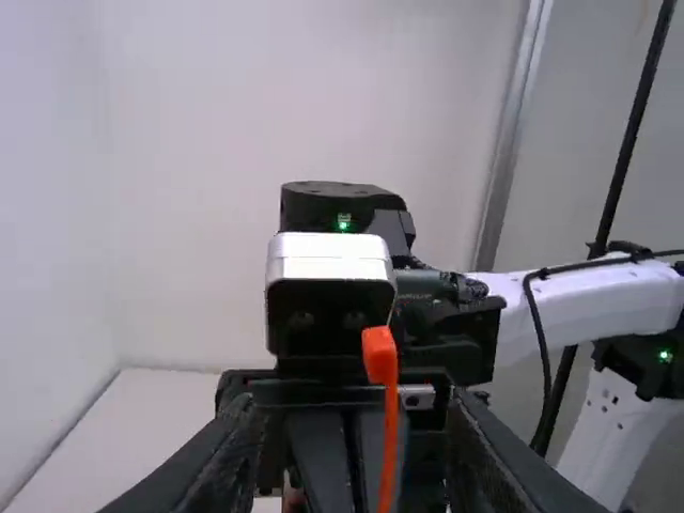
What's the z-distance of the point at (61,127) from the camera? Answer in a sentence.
The point at (61,127) appears at a camera distance of 676mm.
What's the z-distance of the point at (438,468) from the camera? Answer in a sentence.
The point at (438,468) appears at a camera distance of 186mm.
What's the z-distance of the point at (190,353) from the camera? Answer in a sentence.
The point at (190,353) appears at a camera distance of 967mm.
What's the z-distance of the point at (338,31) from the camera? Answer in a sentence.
The point at (338,31) appears at a camera distance of 788mm.
